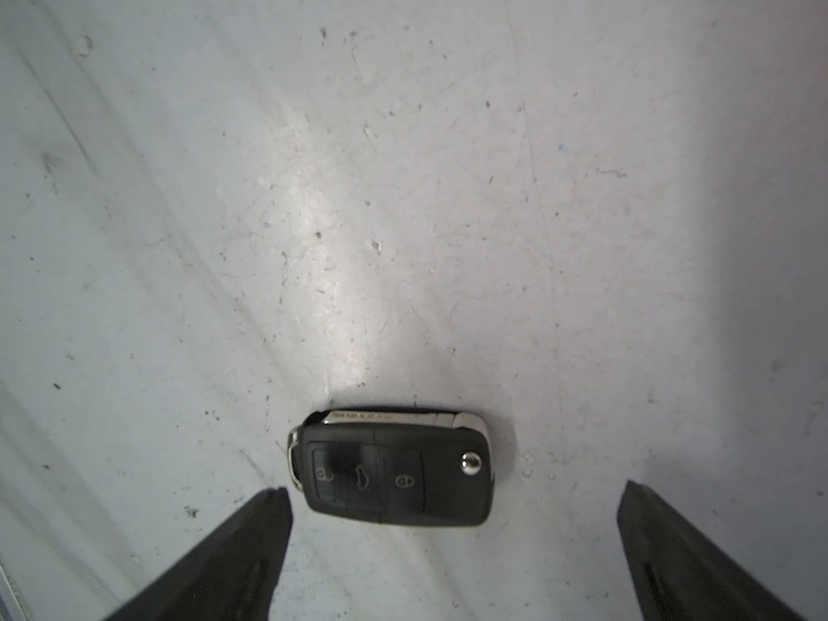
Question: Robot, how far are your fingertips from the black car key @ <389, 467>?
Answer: about 2 cm

